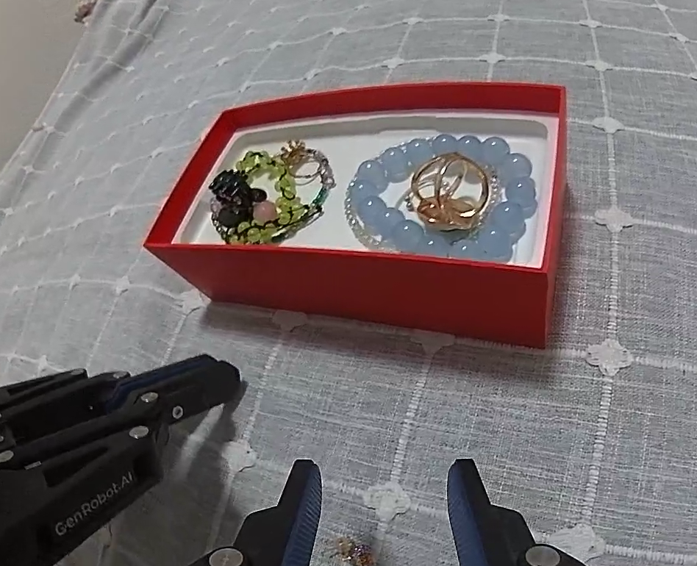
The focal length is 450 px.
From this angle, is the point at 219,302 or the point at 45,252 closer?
the point at 219,302

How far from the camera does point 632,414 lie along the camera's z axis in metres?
0.13

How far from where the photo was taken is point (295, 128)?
22.3cm

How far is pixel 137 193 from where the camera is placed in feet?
1.14

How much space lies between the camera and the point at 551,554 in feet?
0.22

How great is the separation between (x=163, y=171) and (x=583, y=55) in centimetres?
32.7

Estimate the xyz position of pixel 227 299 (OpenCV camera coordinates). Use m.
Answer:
(-0.064, 0.007, 0.233)

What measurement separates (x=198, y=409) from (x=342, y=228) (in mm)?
96

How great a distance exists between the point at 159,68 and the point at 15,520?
24.21 inches

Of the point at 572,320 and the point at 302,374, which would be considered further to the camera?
the point at 302,374

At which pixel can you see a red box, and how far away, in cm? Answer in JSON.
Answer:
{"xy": [379, 288], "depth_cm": 16.4}

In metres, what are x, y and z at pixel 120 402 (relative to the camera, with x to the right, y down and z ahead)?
(-0.092, 0.044, 0.159)

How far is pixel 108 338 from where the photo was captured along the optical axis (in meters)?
0.26

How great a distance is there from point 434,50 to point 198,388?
27.9 centimetres

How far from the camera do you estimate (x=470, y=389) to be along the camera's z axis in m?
0.16

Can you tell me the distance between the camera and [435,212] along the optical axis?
0.16m

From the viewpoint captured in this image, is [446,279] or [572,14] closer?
[446,279]

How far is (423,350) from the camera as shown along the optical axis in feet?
0.59
